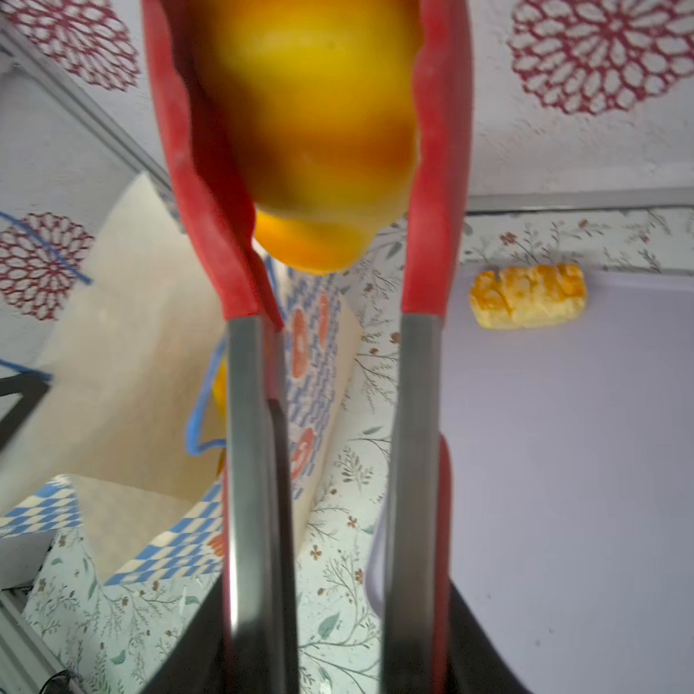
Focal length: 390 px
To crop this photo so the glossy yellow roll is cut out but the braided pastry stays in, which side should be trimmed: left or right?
Left.
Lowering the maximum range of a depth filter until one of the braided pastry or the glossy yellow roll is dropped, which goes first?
The braided pastry.
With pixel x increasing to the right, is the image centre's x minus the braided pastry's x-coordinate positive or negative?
Negative.
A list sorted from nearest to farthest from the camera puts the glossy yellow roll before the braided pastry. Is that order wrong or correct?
Correct.
